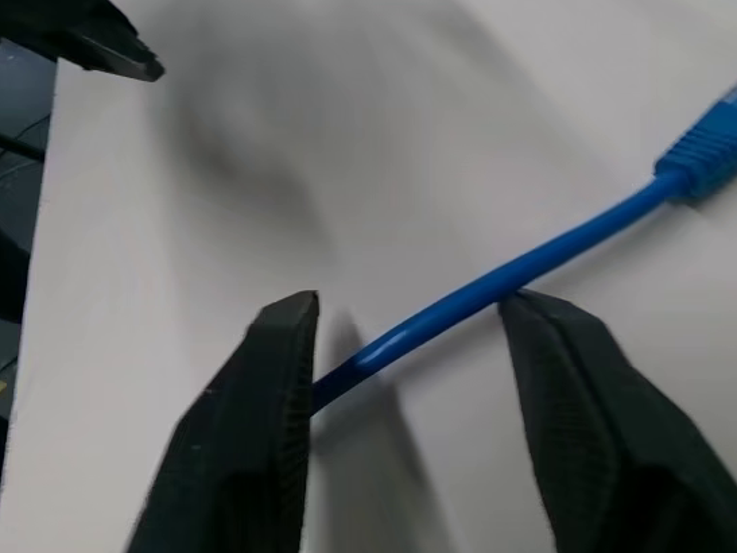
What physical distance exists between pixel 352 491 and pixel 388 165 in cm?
7.9

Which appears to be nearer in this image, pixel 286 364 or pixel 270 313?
pixel 286 364

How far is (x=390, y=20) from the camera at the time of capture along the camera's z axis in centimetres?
16.8

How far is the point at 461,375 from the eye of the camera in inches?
4.05

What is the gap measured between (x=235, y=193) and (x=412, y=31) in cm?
7.5

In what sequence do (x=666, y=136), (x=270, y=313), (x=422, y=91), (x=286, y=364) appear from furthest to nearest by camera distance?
1. (x=422, y=91)
2. (x=666, y=136)
3. (x=270, y=313)
4. (x=286, y=364)

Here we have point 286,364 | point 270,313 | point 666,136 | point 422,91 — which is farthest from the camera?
point 422,91

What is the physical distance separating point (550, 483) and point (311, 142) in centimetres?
10.8

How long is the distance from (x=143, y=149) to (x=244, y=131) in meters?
0.037

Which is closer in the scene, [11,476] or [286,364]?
[286,364]

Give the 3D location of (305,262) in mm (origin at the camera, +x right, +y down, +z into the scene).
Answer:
(-15, -4, 129)

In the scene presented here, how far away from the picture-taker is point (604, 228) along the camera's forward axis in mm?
97

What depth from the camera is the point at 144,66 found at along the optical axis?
0.322 ft

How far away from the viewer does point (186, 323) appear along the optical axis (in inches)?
5.17

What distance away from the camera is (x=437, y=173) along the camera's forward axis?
13.2 centimetres

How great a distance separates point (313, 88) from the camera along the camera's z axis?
16.2cm

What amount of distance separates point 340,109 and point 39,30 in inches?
3.22

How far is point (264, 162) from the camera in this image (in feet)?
0.495

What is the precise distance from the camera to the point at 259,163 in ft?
0.496

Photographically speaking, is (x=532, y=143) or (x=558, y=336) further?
(x=532, y=143)

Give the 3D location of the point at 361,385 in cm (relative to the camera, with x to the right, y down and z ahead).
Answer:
(-0.1, 2.2, 10.9)

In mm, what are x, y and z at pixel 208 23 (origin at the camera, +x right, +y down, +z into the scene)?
(-61, -97, 197)
